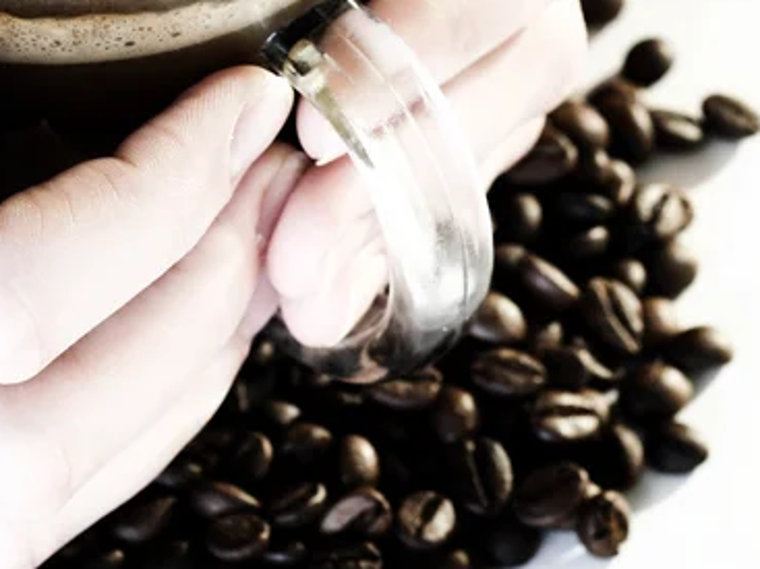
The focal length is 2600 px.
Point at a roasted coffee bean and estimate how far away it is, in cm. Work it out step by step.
Location: (551, 495)
Endpoints: (518, 520), (587, 472)
Size in pixels = √((587 − 518)² + (520 − 472)²) = 84 px
True size ≈ 1.1 cm
Distance = focal length × true size ÷ size in pixels = 2600 × 1.1 ÷ 84 = 34.0 cm
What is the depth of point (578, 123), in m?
0.380
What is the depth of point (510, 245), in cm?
37.2
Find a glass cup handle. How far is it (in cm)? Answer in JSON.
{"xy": [396, 185], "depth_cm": 28.6}
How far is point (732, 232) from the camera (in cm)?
37.7
